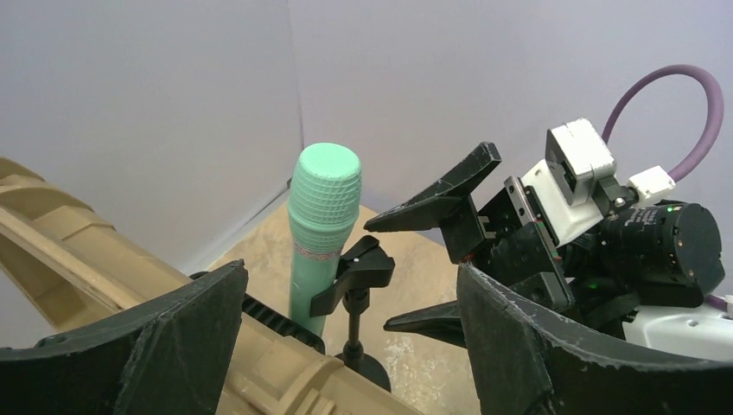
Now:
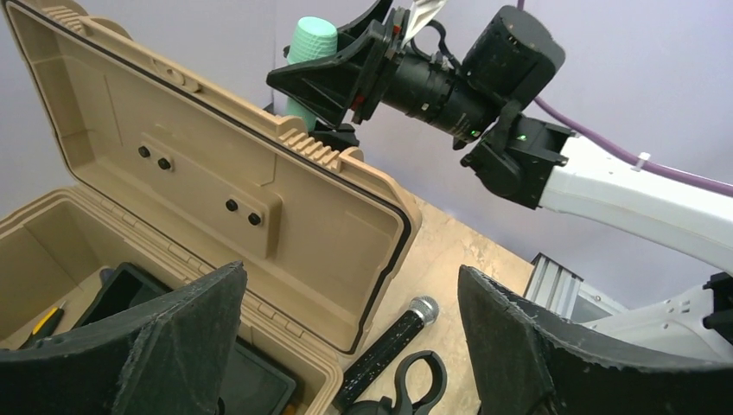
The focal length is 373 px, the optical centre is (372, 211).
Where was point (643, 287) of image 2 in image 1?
out of view
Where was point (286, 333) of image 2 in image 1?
out of view
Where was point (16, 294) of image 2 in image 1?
out of view
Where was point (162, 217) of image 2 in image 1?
hidden
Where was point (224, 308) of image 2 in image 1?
on the gripper
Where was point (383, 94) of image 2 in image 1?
moved
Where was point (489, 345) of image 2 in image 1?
on the gripper
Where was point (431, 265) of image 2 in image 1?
hidden
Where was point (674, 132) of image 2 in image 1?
out of view
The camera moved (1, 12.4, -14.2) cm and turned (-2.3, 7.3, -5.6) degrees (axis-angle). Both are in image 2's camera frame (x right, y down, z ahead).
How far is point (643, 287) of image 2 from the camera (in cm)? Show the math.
Match in image 1: out of view, so can't triangulate
Depth by eye ≈ 71.2 cm
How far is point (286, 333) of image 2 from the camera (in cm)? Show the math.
Match in image 1: out of view, so can't triangulate
Depth by eye ≈ 41.0 cm
